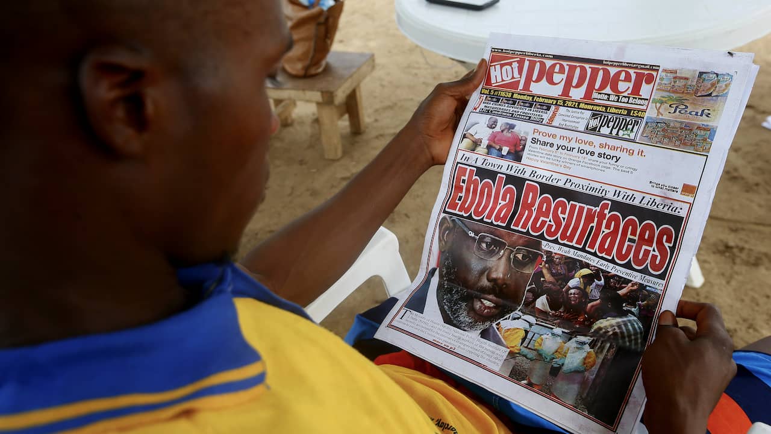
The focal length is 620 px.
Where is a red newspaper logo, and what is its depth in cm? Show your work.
Location: (567, 78)
Endpoints: (488, 70), (652, 85)
Apparent size = √((652 − 488)² + (85 − 70)²) = 165 px
Physical size ≈ 19.3 cm
Depth = focal length × physical size ÷ apparent size = 620 × 19.3 ÷ 165 = 72.5 cm
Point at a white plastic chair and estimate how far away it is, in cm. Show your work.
Location: (398, 272)
Endpoints: (305, 310), (697, 263)
Apparent size = √((697 − 305)² + (310 − 263)²) = 395 px
Physical size ≈ 55.7 cm
Depth = focal length × physical size ÷ apparent size = 620 × 55.7 ÷ 395 = 87.4 cm
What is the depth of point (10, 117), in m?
0.351
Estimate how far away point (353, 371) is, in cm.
51.7
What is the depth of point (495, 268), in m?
0.717
